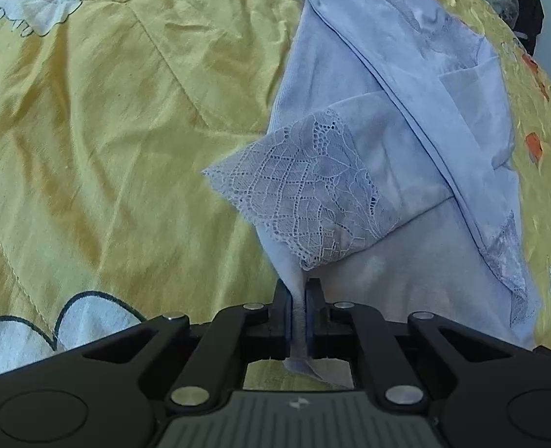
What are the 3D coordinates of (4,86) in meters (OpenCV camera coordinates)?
(-0.132, -0.062, 0.130)

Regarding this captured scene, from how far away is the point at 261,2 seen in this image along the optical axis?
23.8cm

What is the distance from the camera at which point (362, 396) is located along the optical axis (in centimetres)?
6.1

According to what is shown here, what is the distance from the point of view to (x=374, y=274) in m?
0.21

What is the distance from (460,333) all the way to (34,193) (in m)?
0.16

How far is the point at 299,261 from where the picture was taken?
0.556 feet

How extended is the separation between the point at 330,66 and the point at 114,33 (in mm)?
153

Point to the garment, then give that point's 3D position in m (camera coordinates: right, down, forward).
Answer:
(399, 119), at (0.099, -0.082, 0.271)

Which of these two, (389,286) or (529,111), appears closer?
(389,286)

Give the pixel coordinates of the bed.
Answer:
(106,96)

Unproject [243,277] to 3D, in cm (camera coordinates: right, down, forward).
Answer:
(-1.5, 2.5, 16.9)

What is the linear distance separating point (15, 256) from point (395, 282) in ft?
0.67

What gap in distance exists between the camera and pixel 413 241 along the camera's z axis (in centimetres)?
23.7

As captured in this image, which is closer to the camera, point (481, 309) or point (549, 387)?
point (549, 387)

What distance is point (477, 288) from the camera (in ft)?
0.85

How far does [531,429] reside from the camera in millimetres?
43

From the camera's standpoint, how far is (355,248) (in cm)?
20.5

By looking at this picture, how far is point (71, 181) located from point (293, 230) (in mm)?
107

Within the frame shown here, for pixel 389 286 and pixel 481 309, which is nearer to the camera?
pixel 389 286
